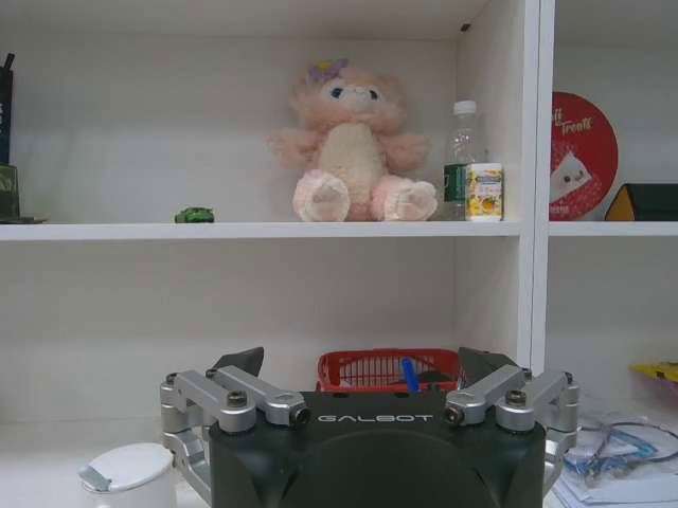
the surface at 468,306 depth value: 28.0 inches.
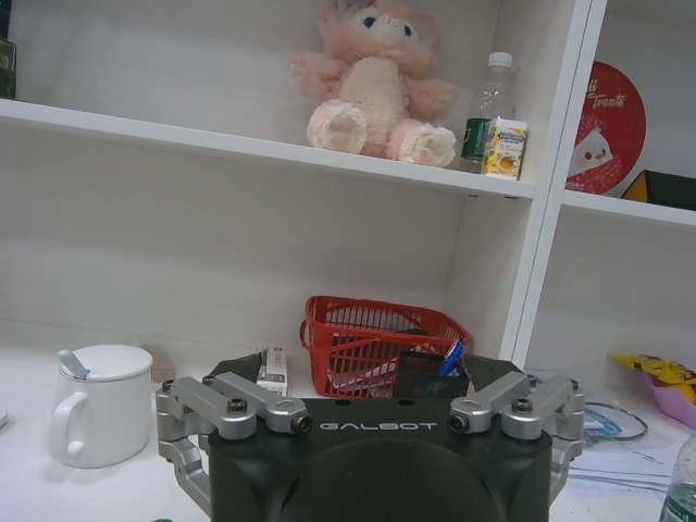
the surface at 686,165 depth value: 31.0 inches.
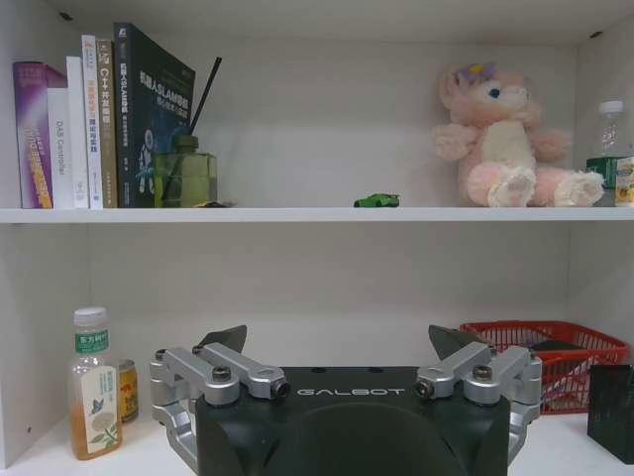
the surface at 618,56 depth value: 27.0 inches.
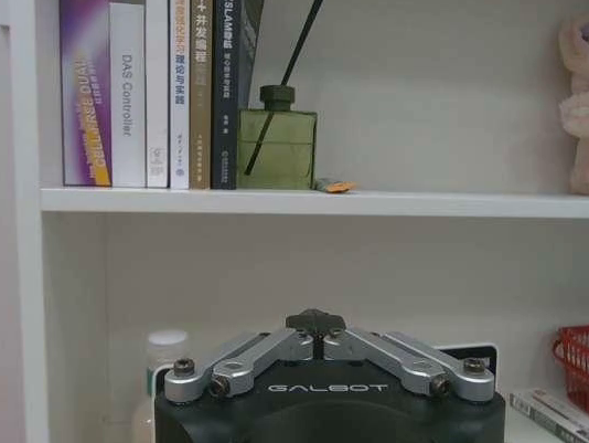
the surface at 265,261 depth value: 25.3 inches.
